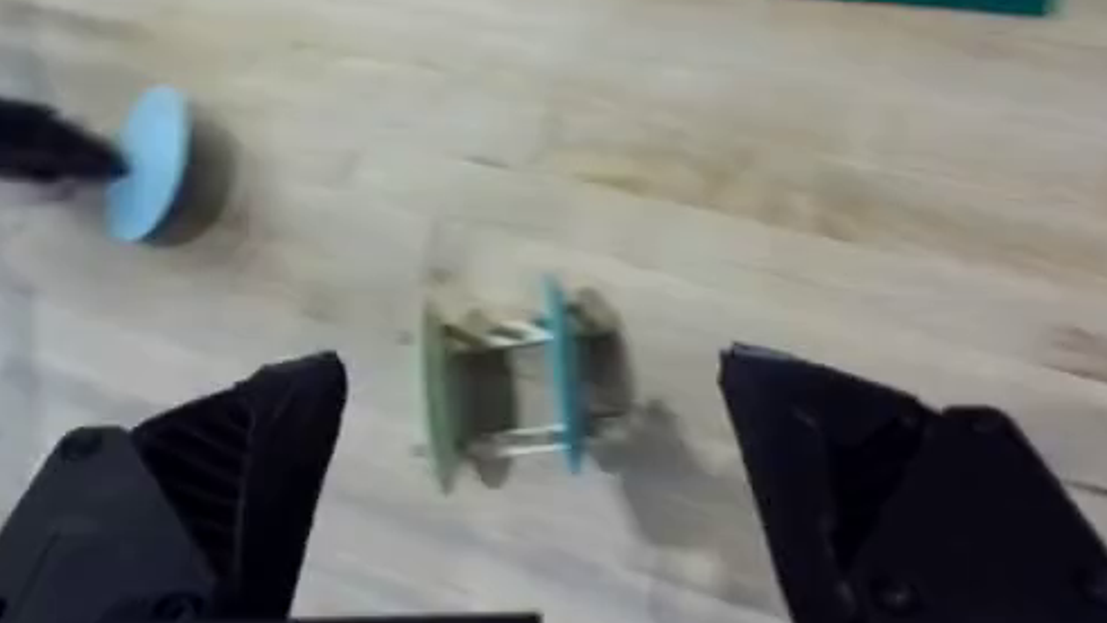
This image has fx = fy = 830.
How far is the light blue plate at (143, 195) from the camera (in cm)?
59.1
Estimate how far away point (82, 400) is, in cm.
60.7
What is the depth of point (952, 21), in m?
0.507
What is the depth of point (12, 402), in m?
0.620
